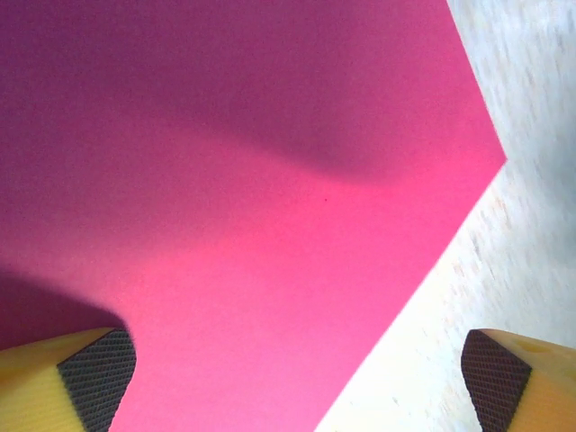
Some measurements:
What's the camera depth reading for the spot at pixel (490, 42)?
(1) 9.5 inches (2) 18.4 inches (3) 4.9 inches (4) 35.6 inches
3

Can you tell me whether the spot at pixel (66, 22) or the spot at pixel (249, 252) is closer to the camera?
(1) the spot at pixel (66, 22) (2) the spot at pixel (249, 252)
1

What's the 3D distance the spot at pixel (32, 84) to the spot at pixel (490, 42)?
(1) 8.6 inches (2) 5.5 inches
2

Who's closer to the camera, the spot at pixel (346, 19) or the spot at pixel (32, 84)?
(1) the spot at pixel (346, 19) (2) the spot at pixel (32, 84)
2

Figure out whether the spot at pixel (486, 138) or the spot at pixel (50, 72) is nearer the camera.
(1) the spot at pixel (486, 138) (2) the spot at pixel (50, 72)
2

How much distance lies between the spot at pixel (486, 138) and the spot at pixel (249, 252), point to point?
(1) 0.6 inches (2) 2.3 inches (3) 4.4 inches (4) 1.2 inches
3

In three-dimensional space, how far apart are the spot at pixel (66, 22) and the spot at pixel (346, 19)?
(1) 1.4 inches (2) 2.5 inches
2

